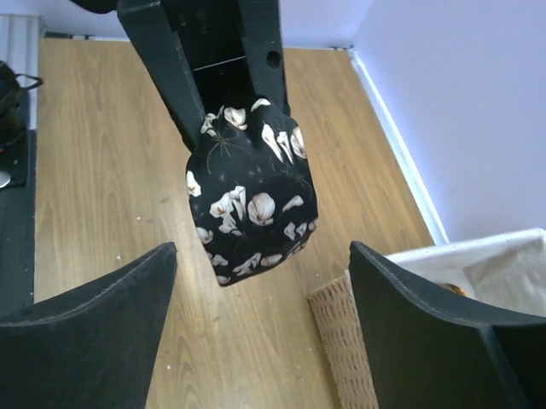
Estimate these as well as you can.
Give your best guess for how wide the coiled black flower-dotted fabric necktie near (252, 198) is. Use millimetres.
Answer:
64 mm.
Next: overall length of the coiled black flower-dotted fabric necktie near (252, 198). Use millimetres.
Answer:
98 mm.
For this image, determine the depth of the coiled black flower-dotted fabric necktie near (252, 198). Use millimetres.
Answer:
170 mm.
